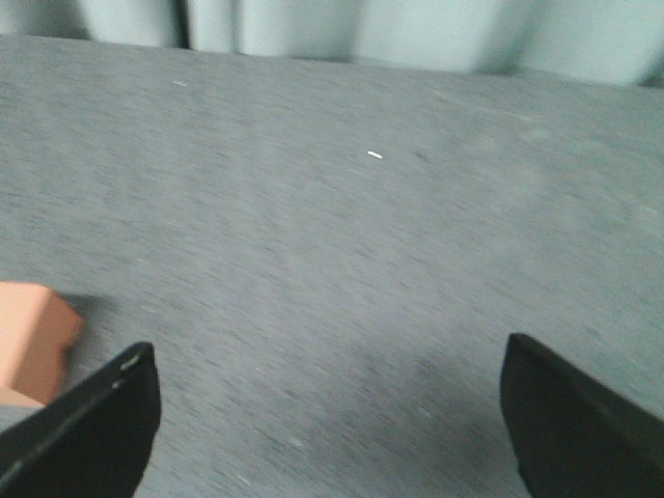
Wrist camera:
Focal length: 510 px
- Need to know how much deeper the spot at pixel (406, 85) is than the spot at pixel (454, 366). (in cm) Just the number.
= 14.2
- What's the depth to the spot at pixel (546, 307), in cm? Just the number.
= 39.1
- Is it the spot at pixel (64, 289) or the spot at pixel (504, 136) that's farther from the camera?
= spot at pixel (504, 136)
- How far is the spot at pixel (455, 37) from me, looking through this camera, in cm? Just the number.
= 48.3
